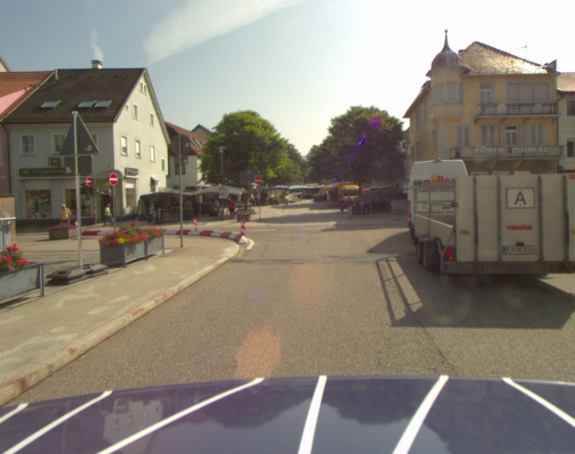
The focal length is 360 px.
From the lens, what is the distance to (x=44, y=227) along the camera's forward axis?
2850cm

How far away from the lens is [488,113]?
2404 centimetres

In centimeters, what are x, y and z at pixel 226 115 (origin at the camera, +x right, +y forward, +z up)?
(-550, 3365, 1050)

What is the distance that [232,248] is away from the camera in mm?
11850

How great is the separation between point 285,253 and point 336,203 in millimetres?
32831

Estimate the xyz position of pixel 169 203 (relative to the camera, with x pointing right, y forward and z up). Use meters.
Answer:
(-10.79, 34.82, 2.31)

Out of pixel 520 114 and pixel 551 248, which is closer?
pixel 551 248

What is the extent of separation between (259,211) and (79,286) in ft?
102

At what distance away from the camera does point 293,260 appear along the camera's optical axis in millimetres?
9567

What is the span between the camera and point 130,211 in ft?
102

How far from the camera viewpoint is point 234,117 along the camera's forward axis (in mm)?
32593

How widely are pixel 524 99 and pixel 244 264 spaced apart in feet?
87.0

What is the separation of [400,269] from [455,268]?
278 centimetres

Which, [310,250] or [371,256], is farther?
[310,250]

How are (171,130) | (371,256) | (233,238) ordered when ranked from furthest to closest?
1. (171,130)
2. (233,238)
3. (371,256)

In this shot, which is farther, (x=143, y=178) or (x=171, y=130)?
(x=171, y=130)

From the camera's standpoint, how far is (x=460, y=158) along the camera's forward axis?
24.7 m

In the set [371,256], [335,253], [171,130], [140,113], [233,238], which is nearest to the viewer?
[371,256]

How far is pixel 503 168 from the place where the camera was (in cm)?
2507

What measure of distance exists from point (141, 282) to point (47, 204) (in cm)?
2668

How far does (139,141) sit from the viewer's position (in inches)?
1250

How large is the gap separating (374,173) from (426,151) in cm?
519

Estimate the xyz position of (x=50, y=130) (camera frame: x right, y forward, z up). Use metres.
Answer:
(-17.06, 27.68, 7.13)
